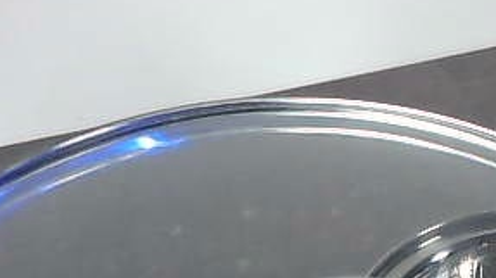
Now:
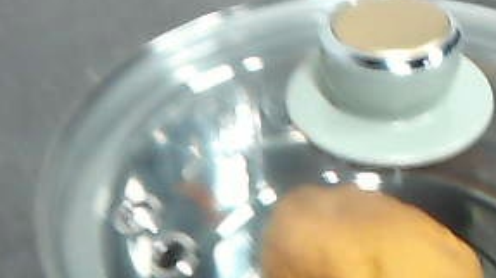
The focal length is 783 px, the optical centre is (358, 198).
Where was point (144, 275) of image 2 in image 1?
out of view
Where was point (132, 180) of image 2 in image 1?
out of view
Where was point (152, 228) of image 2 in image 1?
out of view
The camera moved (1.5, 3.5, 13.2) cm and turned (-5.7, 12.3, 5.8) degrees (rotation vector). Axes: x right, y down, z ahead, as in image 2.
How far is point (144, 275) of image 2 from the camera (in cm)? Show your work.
In image 1: out of view, so can't triangulate
Depth by eye ≈ 28.6 cm
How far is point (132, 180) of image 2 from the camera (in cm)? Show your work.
In image 1: out of view, so can't triangulate
Depth by eye ≈ 30.9 cm
